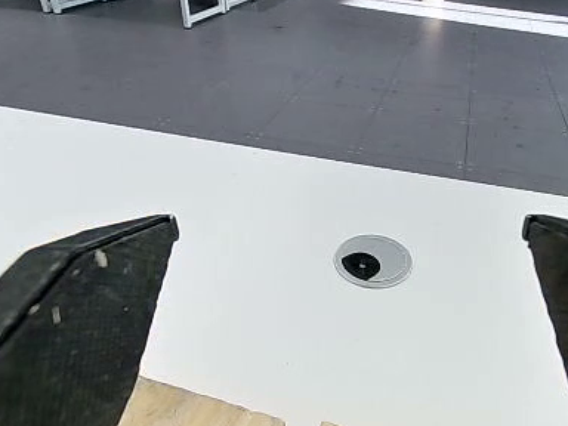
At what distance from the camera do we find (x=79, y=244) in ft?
0.255

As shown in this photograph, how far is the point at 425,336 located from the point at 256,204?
0.190 m

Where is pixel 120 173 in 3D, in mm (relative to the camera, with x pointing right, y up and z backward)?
(-152, 38, -457)

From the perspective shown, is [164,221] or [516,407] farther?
[516,407]

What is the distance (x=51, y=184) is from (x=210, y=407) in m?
0.310

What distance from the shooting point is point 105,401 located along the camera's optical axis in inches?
3.12

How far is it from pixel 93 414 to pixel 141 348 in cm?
1.6

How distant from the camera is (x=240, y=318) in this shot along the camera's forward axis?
0.303 metres

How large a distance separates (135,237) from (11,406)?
3.5 cm

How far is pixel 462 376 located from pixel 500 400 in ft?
0.077

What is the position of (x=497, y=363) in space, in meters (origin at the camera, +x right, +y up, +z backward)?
(0.128, -0.091, -0.256)

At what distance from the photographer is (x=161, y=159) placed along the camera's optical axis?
47.4 cm

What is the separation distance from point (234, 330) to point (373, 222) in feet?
0.476

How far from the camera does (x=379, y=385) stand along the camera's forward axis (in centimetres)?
25.3

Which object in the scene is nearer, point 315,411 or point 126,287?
point 126,287

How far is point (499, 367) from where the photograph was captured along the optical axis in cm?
25.3

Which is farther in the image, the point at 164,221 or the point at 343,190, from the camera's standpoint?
the point at 343,190

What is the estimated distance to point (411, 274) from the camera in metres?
0.320

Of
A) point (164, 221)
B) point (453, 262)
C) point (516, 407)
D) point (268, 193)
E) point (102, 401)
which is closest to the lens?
point (102, 401)

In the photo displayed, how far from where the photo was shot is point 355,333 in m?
0.284

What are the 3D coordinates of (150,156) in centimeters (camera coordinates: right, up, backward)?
(-13.3, 5.8, -48.1)

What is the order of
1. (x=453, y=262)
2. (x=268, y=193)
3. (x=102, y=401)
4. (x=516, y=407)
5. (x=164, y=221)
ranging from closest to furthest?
(x=102, y=401) < (x=164, y=221) < (x=516, y=407) < (x=453, y=262) < (x=268, y=193)

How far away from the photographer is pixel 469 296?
11.74 inches
